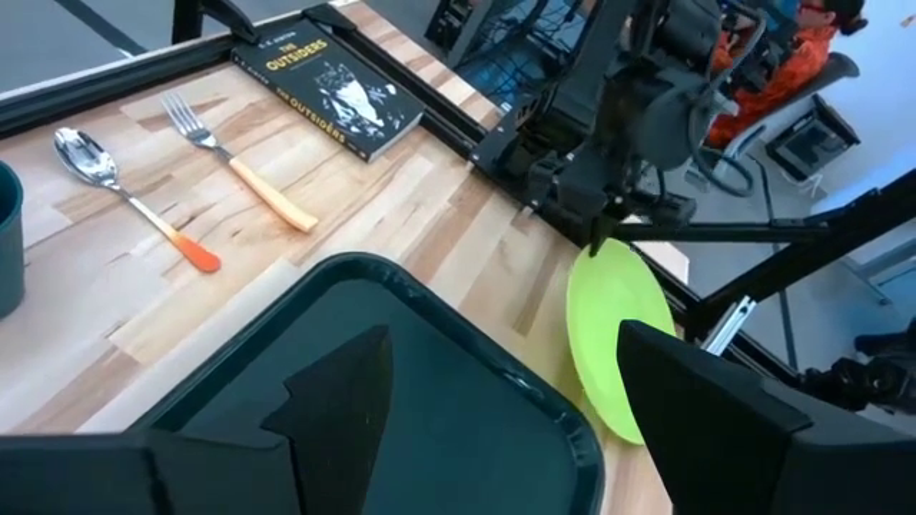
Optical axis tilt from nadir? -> 46 degrees
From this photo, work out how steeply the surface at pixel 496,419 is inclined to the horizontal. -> 1 degree
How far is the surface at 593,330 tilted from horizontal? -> 21 degrees
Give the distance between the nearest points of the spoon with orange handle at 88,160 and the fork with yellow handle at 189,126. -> 0.080 m
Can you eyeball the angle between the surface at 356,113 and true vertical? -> 88 degrees
